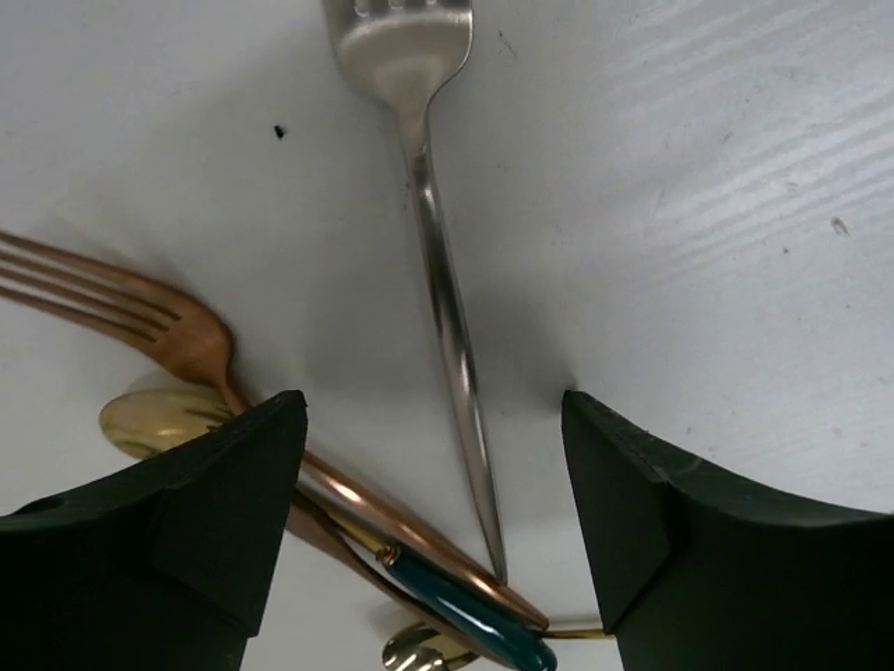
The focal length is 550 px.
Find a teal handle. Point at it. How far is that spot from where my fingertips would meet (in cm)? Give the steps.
Where the fingertips would meet: pixel (429, 403), depth: about 14.9 cm
Teal handle: pixel (482, 621), depth: about 19.6 cm
Ahead = object depth - fingertip depth = 19.6 - 14.9 = 4.7 cm
Right of the fingertips: about 1.7 cm
Down from the fingertips: about 8.4 cm
Distance = sqrt(ahead^2 + right^2 + down^2) = sqrt(4.7^2 + 1.7^2 + 8.4^2) = 9.8 cm
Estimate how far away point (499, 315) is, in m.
0.135
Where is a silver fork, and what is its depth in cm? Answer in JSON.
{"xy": [401, 49], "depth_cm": 10.2}
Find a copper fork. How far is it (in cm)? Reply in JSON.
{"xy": [132, 308], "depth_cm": 14.0}
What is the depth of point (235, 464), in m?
0.104
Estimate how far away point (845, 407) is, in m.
0.142
